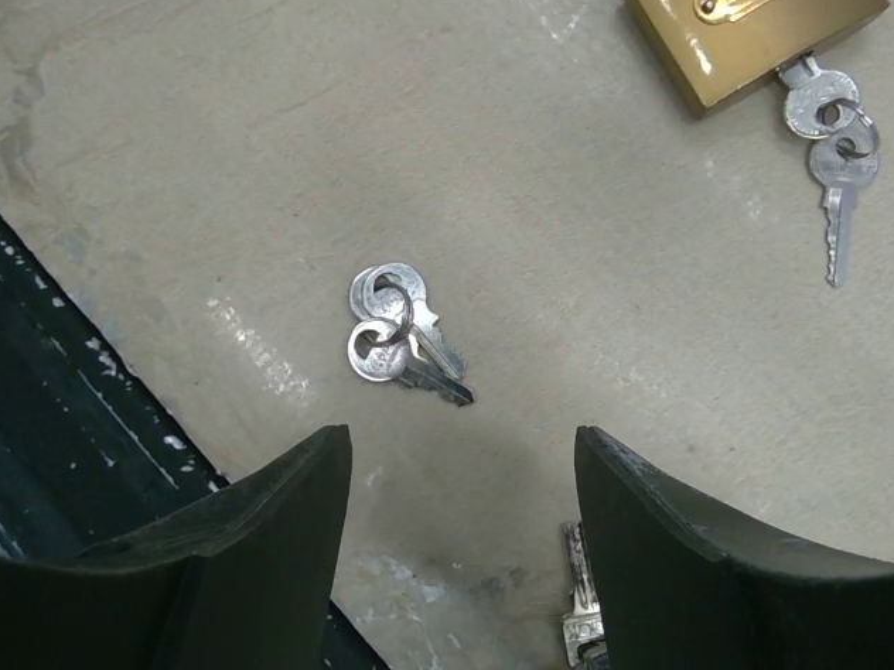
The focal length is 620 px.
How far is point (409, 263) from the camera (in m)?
0.18
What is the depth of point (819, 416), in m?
0.17
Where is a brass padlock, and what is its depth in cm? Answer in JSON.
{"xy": [722, 34], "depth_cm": 16.3}
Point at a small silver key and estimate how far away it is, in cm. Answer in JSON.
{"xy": [818, 86], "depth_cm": 16.9}
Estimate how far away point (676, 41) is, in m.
0.17
